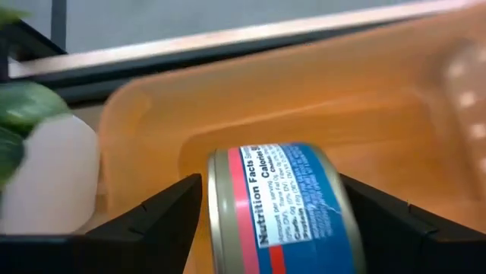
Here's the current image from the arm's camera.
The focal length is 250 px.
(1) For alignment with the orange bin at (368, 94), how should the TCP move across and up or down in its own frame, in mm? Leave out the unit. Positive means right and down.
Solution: (71, -28)
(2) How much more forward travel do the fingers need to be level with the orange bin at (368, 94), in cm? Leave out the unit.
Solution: 6.5
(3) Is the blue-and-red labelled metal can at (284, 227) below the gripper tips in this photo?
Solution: yes
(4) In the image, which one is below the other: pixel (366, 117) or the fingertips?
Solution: the fingertips
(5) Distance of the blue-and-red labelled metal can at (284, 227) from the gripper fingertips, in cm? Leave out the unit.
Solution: 3.7
